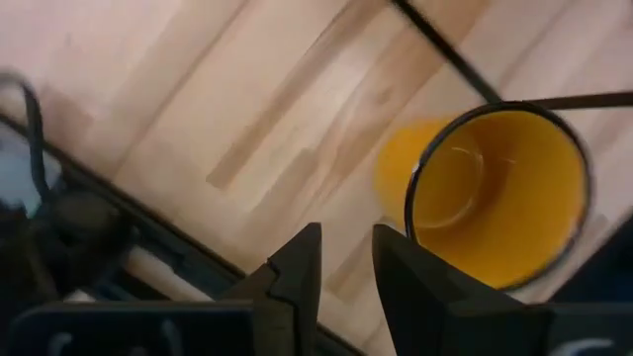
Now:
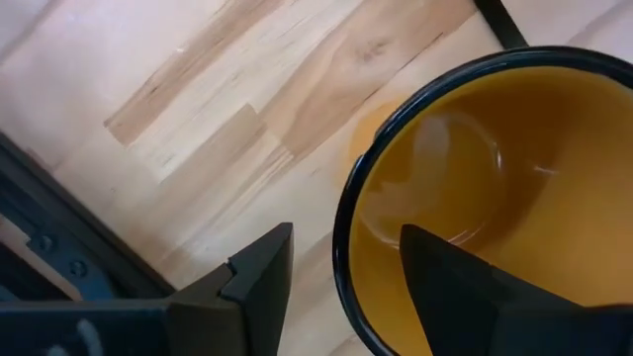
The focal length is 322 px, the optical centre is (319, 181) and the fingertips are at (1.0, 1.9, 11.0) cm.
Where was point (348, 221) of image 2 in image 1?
[411, 213]
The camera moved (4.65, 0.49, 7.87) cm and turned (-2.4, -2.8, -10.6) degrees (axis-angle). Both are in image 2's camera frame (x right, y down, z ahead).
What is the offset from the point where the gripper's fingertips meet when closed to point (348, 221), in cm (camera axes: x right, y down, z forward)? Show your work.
Same point in image 1: (411, 213)
Lens distortion: small
Corrected for the turn = (411, 213) rotated by (2.4, 2.8, 10.6) degrees = (421, 218)
Shift in x = 421 - 348 = 73 px
Pixels from centre = 421 - 319 = 102 px
Depth = (focal length × move right - pixels from centre × move ahead) / shift = (322 × 4.65 - 102 × 7.87) / 73 = (1497.3 - 802.74) / 73 = 694.56 / 73 = 9.5 cm
Right of the camera = (x - centre x) × depth / focal length = (348 - 319) × 9.5 / 322 = 0.9 cm
Down from the camera = (y - centre y) × depth / focal length = (221 - 181) × 9.5 / 322 = 1.2 cm
Offset = (right, down, depth) - fingertips = (0.9, 1.2, 9.5) - (1.0, 1.9, 11.0) = (-0.1, -0.7, -1.5) cm
Between the fingers? maybe
